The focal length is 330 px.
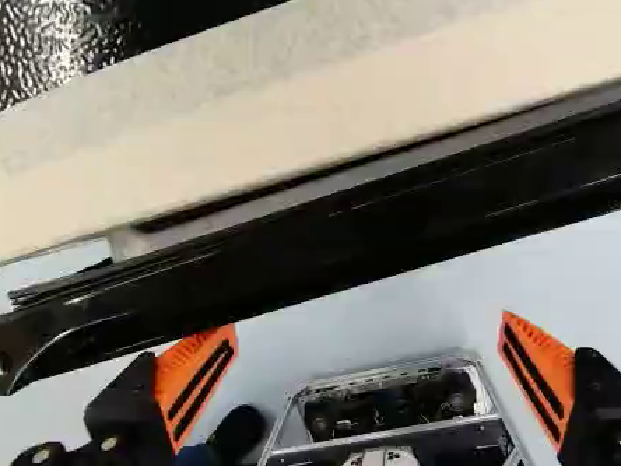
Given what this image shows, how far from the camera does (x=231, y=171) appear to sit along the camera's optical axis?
12.2 centimetres

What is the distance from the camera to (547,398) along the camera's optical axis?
11.6 centimetres

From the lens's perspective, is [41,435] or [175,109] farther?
[41,435]

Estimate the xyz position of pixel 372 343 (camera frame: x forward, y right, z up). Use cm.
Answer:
(95.7, 18.3, -32.7)

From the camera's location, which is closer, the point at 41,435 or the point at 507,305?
the point at 507,305

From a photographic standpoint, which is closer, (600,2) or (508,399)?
(600,2)

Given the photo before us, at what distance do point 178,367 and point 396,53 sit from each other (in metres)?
0.14

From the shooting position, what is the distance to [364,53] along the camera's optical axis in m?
0.11

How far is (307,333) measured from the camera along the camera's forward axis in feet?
3.27

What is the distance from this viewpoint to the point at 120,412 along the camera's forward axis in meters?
0.12

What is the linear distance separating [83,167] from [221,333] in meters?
0.09

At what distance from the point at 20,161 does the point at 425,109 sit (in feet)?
0.48

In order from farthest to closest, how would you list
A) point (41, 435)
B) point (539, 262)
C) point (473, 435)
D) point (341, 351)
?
1. point (41, 435)
2. point (341, 351)
3. point (539, 262)
4. point (473, 435)

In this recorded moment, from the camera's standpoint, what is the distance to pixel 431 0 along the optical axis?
0.325ft

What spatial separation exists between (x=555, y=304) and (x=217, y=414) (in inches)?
42.91

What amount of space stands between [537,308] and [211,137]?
1.00m

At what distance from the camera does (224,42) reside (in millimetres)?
115

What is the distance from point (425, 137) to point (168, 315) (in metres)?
0.11

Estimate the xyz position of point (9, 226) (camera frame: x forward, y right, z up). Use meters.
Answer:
(0.145, -0.113, 0.002)

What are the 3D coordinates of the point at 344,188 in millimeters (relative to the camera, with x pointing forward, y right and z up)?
(120, 12, 16)

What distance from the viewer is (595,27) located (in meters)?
0.09

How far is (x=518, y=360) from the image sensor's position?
14.2 centimetres

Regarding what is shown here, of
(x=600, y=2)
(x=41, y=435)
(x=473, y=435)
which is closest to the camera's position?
(x=600, y=2)
